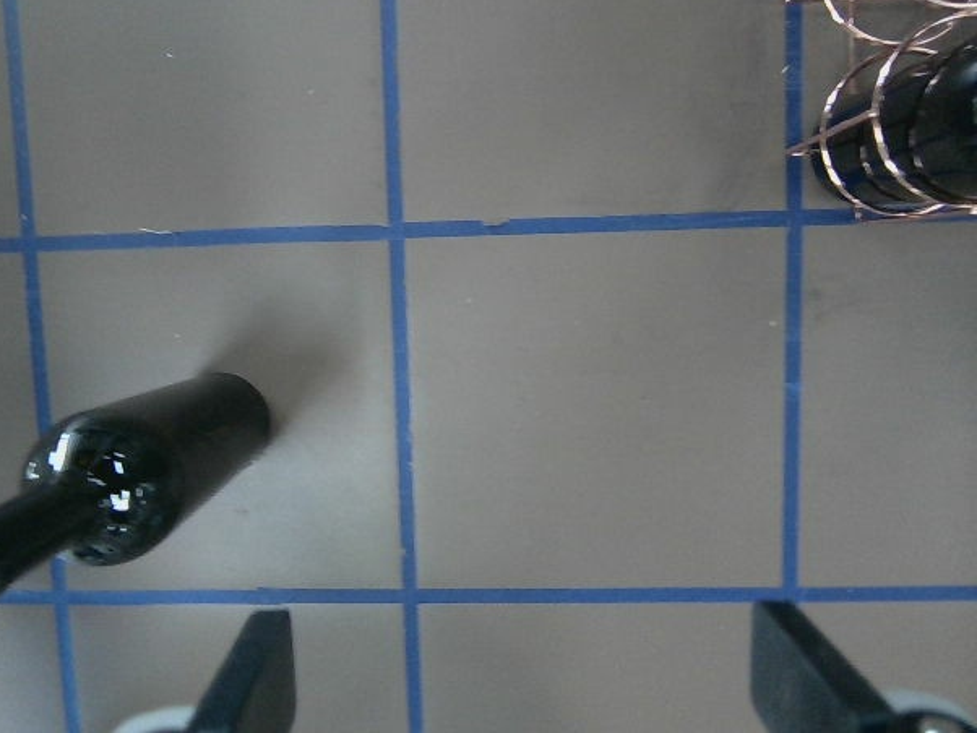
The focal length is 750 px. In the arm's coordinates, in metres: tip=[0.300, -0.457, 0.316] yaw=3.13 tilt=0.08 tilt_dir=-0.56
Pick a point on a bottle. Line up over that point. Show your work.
Bottle: at (112, 477)
Going straight down, the gripper lands at: (518, 410)
Offset right in the picture ≈ -0.174 m
Offset up in the picture ≈ -0.005 m
Picture right, in the arm's axes = (cos(yaw), sin(yaw)) = (cos(3.13), sin(3.13)) = (-1.000, 0.012)
Picture up, in the arm's axes = (-sin(yaw), cos(yaw)) = (-0.012, -1.000)
Move = offset right × picture right + offset up × picture up = -0.174 × (-1.000, 0.012) + (-0.005) × (-0.012, -1.000) = (0.174, 0.003) m
Goal = tip + move = (0.300, -0.457) + (0.174, 0.003) = (0.474, -0.454) m
Length of the move = √(0.174² + 0.003²) = 0.174 m
Lined up to begin with (within 0.02 m)? 0.174 ≥ 0.02, so no
